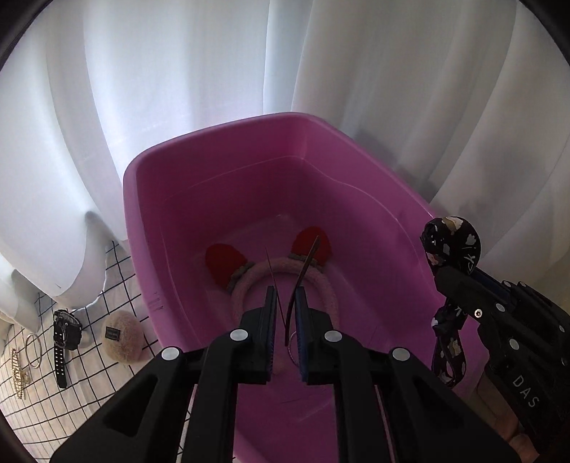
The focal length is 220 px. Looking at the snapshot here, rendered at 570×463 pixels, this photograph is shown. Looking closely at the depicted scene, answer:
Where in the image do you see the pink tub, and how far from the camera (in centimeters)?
[141, 227], 14.1 centimeters

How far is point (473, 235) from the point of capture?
9.2cm

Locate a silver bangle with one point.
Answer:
(33, 349)

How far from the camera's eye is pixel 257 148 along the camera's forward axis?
0.282m

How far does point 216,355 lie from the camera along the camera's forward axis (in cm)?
6.7

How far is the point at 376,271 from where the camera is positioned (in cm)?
29.1

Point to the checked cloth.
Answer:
(91, 374)

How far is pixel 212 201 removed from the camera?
295 millimetres

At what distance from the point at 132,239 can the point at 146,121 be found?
0.600ft

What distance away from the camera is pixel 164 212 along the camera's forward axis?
0.239 meters

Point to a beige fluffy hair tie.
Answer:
(122, 338)

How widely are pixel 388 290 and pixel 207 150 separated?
0.299 metres

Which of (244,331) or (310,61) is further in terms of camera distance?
(310,61)

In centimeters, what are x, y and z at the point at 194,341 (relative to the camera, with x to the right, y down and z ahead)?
(-5.8, 7.0, 12.2)

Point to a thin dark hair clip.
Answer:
(306, 265)

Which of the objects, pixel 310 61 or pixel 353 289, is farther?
pixel 353 289

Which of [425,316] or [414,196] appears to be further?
[425,316]

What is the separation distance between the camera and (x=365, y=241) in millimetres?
292

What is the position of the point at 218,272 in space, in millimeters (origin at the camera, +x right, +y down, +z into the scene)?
(-92, 57, 297)

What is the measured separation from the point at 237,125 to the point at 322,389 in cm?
35.9

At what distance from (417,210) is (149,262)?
25.1 centimetres

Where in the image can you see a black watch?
[63,338]

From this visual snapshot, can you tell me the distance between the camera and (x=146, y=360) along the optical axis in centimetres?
22.8
